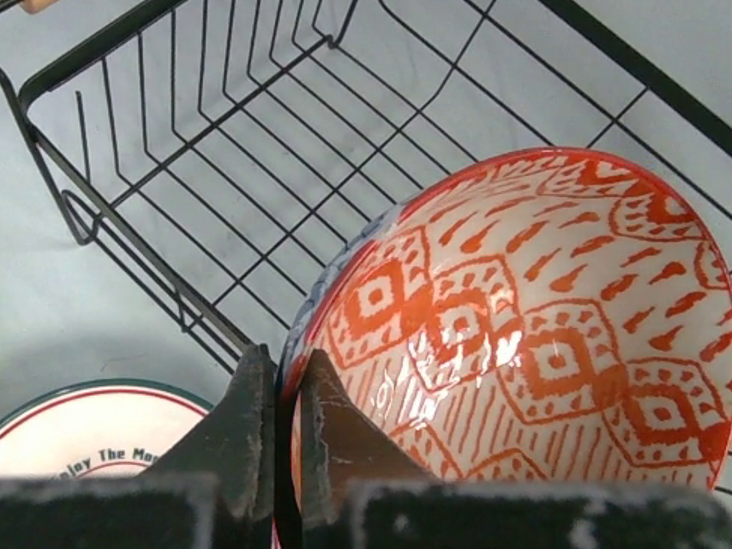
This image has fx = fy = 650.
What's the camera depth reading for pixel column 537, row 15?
25.2 inches
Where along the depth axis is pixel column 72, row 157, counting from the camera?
18.0 inches
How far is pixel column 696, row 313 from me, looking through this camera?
6.4 inches
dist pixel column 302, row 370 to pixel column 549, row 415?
3.2 inches
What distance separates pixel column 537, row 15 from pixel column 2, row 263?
20.7 inches
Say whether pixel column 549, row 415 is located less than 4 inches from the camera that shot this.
no
